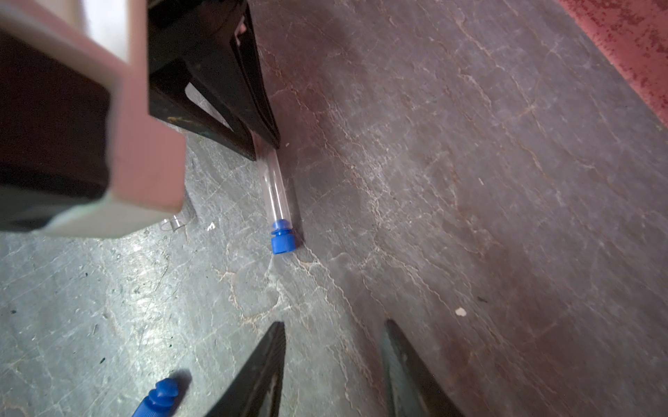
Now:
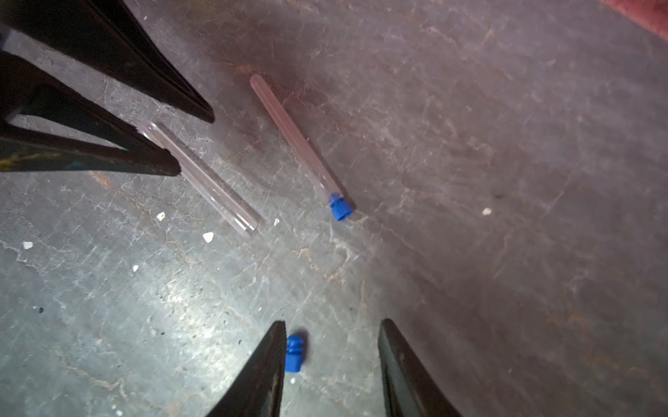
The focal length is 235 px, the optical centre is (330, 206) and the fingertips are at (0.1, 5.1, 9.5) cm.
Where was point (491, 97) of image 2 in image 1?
[511, 179]
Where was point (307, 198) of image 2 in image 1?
[258, 213]
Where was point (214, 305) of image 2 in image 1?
[91, 301]
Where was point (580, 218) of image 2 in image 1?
[568, 364]
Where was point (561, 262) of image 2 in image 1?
[527, 411]
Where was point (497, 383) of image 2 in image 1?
out of view
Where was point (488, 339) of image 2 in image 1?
out of view
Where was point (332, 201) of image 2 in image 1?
[276, 227]
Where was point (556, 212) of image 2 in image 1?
[541, 345]
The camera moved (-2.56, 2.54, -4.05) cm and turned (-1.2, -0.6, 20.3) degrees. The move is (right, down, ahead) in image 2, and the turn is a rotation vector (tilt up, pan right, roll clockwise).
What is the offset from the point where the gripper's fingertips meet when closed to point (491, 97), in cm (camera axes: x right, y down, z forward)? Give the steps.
Match in image 1: (511, 179)
Lens distortion: small, but non-square pixels can throw off triangulation
Depth by eye ≈ 23.7 cm
Right of the camera ≈ 16.3 cm
Down from the camera ≈ -10.3 cm
From the fingertips = (right, down, depth) - fingertips = (16.3, -10.3, 23.7) - (0.1, 5.1, 9.5) = (16.2, -15.4, 14.2) cm
Between the fingers? no
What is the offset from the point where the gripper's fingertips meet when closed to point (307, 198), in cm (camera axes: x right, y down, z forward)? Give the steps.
Match in image 1: (258, 213)
Lens distortion: small
Corrected for the turn = (258, 213) rotated by (1.2, 0.6, -20.3) degrees = (267, 232)
Shift in x = 267 - 307 = -40 px
Pixels from centre = 267 - 330 = -63 px
Depth = (focal length × move right - pixels from centre × move ahead) / shift = (235 × (-2.56) - (-63) × (-4.05)) / (-40) = (-601.6 - 255.15) / (-40) = -856.75 / (-40) = 21.4 cm
Right of the camera ≈ -2.2 cm
Down from the camera ≈ -0.6 cm
From the fingertips = (right, down, depth) - fingertips = (-2.2, -0.6, 21.4) - (0.1, 5.1, 9.5) = (-2.3, -5.7, 11.9) cm
Between the fingers? no
